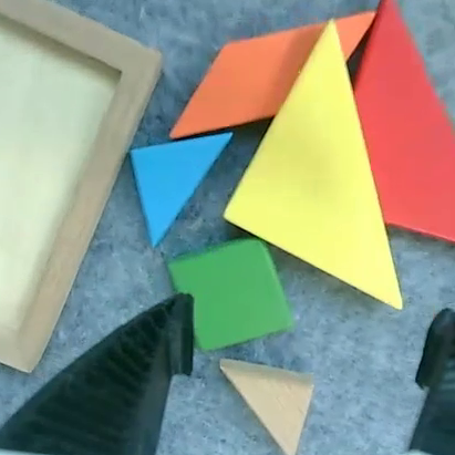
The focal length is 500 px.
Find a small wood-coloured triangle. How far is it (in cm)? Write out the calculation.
Location: (277, 397)
Opposite edges: (253, 412), (303, 374)
Span in the image = √((303 - 253)² + (412 - 374)²) = 63 px
Physical span ≈ 2.3 cm
Distance = focal length · physical span / span in the image = 500 · 2.3 / 63 = 18.3 cm
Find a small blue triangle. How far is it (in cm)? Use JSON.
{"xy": [173, 176], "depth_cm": 16.5}
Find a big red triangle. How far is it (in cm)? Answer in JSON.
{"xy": [422, 161], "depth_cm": 16.4}
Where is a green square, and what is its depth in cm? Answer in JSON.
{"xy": [230, 291], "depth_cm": 17.0}
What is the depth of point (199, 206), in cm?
17.4
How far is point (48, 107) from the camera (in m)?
0.17
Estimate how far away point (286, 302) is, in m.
0.17
